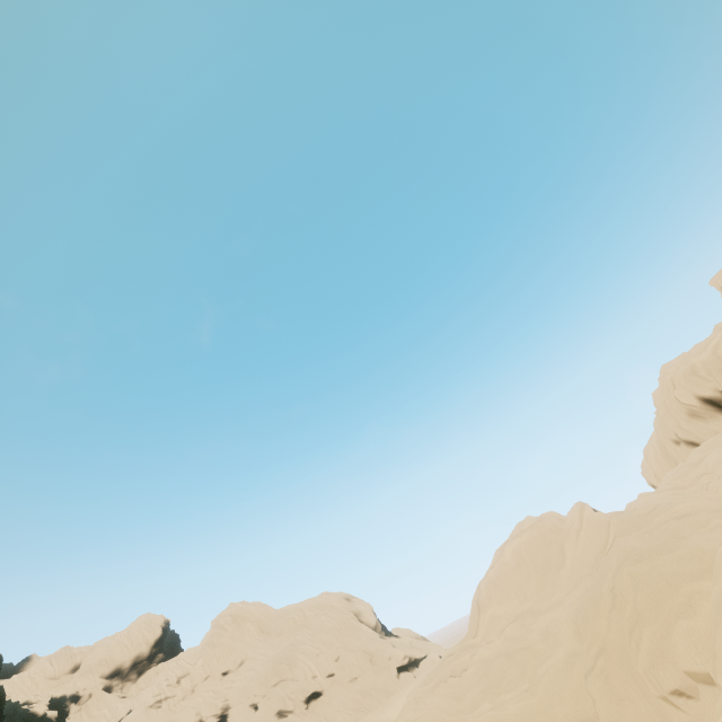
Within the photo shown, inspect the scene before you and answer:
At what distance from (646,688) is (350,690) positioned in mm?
61278

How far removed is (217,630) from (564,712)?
270 ft

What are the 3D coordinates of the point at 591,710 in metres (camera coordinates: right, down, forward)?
(8.17, 12.36, 12.78)

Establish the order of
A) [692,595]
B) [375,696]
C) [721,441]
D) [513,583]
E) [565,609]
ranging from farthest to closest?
[375,696], [721,441], [513,583], [565,609], [692,595]

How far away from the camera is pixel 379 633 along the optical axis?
69625mm

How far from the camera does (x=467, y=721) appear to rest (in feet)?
50.5

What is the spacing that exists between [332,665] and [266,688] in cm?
1084

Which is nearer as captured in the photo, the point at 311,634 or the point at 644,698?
the point at 644,698

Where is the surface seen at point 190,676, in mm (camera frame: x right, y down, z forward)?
(-30981, 57156, 65438)

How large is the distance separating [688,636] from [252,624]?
8151cm

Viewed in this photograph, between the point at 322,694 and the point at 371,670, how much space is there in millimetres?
8250

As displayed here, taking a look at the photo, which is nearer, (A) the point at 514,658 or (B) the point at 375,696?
(A) the point at 514,658

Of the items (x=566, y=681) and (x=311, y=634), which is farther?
(x=311, y=634)

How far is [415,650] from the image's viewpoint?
198 ft

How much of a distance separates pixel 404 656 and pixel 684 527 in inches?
2423

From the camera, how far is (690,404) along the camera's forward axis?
2569 centimetres

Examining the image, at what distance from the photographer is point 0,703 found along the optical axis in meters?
28.0

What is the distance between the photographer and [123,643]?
75562 mm

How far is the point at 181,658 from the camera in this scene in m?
74.4

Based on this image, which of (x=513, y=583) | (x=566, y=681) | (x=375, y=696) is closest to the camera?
(x=566, y=681)

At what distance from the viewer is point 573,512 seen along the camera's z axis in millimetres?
18500

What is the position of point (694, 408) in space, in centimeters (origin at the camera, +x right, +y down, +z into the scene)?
(2372, 341, 2569)

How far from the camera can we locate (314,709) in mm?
54469
